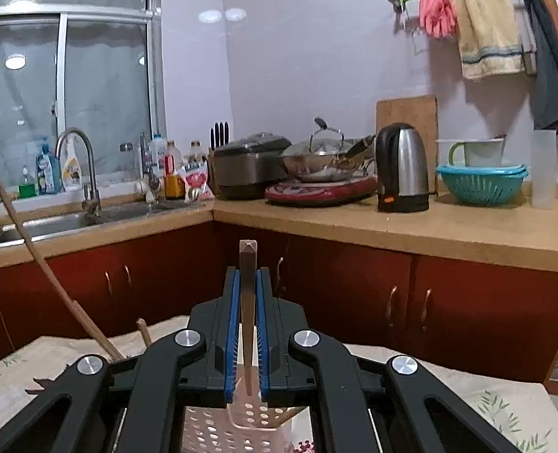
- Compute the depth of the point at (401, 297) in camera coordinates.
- Somewhere near 0.64 metres.
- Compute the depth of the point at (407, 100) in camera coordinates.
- Somewhere near 1.04 metres.
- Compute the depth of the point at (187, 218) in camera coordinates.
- Somewhere near 1.03 metres.
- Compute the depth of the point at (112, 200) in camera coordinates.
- Somewhere near 1.33 metres.
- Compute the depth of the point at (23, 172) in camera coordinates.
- Somewhere near 1.04 metres.
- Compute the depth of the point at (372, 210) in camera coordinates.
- Somewhere near 0.85 metres.
